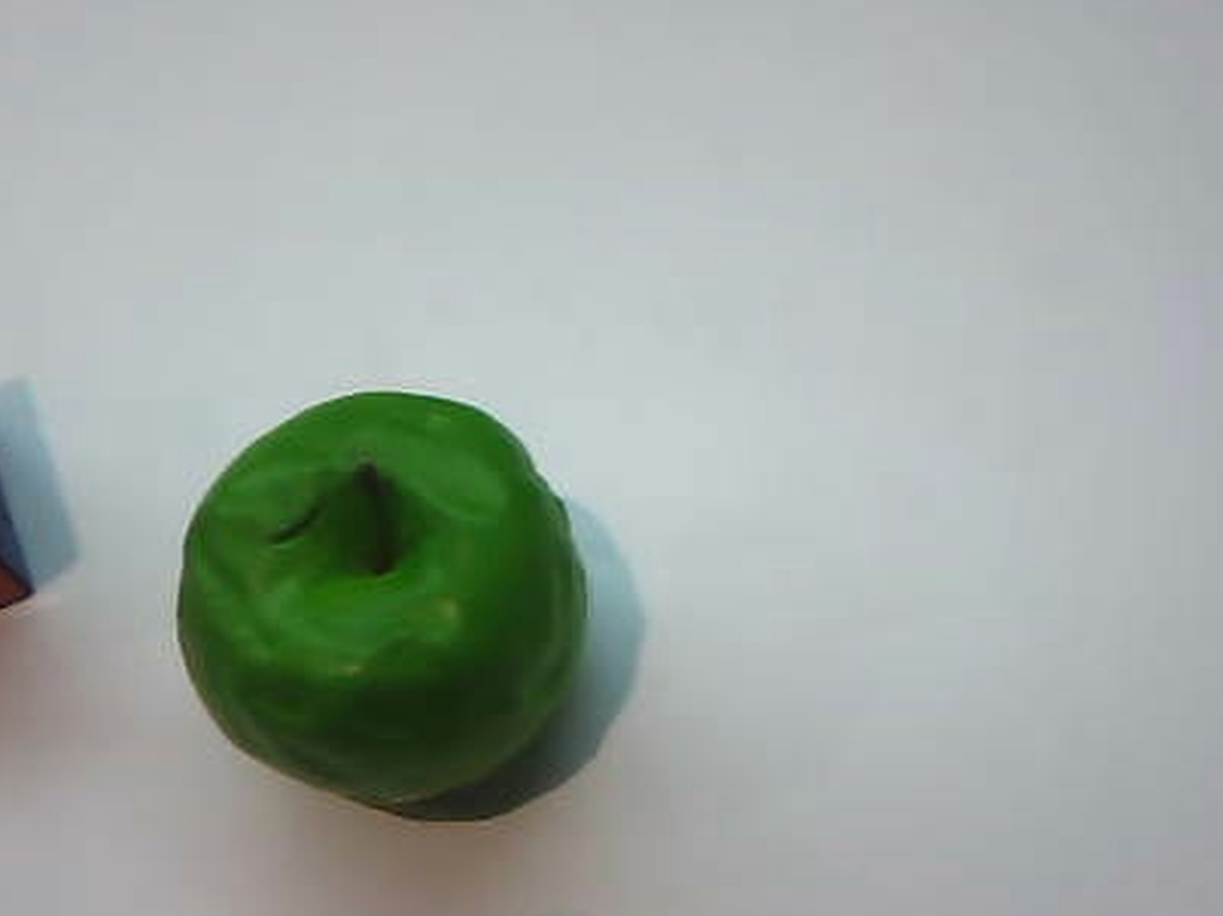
What gripper opening do I need for the apple?
A: 4.1 cm
B: 2.2 cm
C: 7.5 cm
D: 13.8 cm
C
